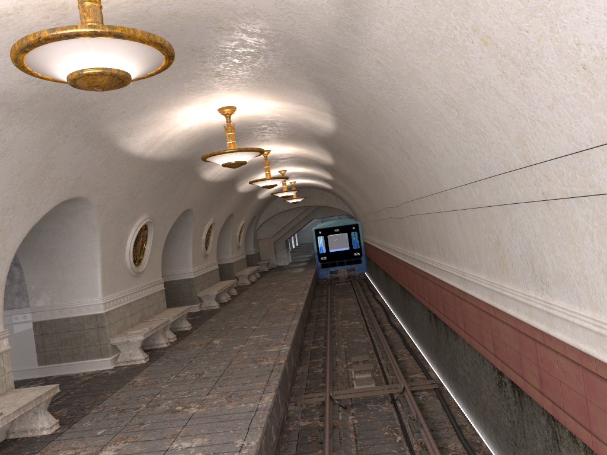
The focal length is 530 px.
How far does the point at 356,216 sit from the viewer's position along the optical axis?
2561 cm

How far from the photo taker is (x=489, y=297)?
5.24 m

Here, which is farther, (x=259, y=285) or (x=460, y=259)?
(x=259, y=285)

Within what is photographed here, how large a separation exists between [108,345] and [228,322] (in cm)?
361

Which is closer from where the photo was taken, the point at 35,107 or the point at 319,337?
the point at 35,107

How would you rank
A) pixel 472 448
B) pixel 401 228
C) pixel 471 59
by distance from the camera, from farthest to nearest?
pixel 401 228 → pixel 472 448 → pixel 471 59

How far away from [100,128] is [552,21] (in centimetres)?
585

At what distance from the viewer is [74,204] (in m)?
8.09

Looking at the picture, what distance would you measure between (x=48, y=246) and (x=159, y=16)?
18.7ft

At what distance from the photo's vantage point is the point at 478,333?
235 inches

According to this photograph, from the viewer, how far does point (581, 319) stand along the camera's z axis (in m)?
3.26

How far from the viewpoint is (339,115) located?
292 inches

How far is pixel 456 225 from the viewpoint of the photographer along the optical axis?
597 cm

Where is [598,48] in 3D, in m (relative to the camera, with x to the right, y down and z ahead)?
(1.18, -0.71, 2.09)

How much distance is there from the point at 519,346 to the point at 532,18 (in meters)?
3.12

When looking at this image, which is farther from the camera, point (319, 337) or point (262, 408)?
point (319, 337)

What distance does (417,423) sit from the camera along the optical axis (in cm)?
728

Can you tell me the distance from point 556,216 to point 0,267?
6.04 m

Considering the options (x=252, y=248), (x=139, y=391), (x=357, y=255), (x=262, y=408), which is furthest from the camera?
(x=252, y=248)

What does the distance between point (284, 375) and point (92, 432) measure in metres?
2.72

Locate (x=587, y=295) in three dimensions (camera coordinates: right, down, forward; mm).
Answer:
(1708, 408, 3160)

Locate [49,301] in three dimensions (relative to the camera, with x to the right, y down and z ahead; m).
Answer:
(-4.43, 1.29, 9.17)

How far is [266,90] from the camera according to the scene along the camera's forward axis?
7299 millimetres
